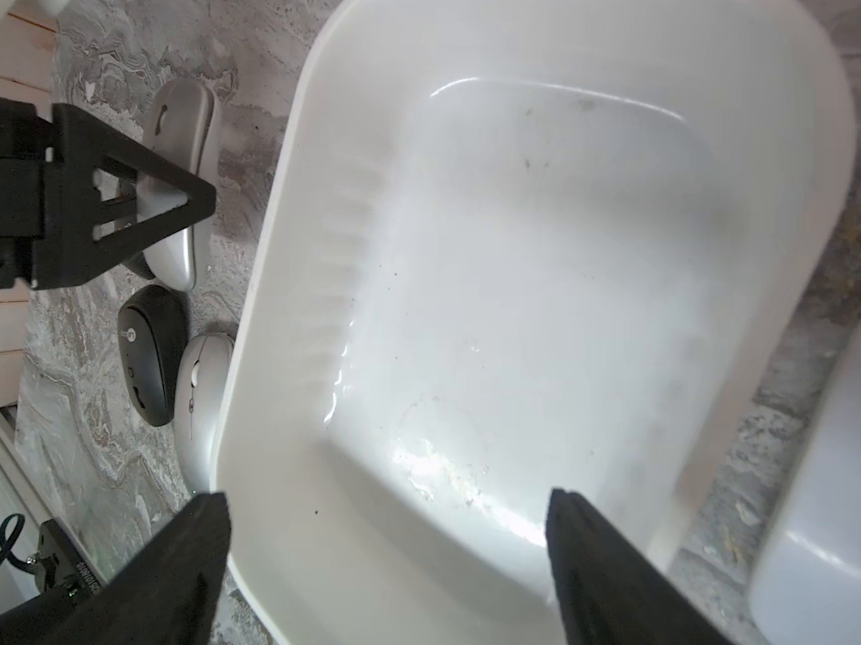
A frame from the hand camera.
[request] Which edge of the photo, left or right, is the white mouse at (x=208, y=356) nearer to?
A. left
B. right
[reply] A
[request] If this photo were cropped to just its left half, would most of the white mouse at (x=208, y=356) survive the crop?
A. no
B. yes
[reply] B
